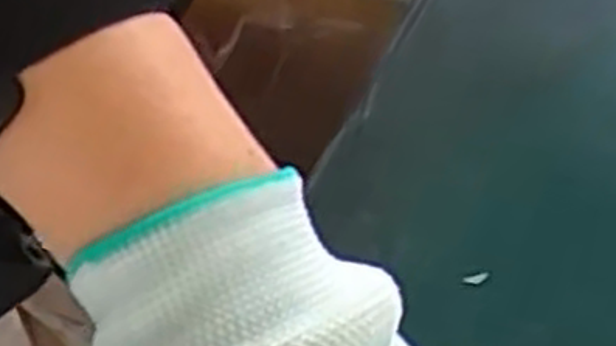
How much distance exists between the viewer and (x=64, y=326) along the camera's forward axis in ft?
2.963

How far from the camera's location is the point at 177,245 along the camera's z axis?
0.226 metres

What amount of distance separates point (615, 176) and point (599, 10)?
101 millimetres

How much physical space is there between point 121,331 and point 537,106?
375 mm

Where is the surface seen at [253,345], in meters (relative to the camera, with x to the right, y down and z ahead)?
(-0.011, 0.035, 0.221)

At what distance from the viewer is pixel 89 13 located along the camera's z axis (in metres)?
0.246

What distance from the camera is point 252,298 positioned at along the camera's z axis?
0.741 ft

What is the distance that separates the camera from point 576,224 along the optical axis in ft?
1.769

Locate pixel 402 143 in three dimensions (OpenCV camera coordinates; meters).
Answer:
(0.047, -0.015, 0.548)

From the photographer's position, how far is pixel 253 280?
0.747 ft

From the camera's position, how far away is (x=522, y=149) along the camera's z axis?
0.555 m

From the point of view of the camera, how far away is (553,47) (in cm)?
57.9

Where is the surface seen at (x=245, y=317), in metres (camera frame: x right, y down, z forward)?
(-0.013, 0.030, 0.224)

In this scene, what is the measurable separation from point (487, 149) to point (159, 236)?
13.85 inches

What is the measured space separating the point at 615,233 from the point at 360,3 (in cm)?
51.1

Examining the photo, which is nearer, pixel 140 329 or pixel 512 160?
pixel 140 329

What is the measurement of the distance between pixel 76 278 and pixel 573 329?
1.083ft

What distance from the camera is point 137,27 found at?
24.6 centimetres

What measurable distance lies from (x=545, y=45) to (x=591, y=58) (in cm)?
2.5
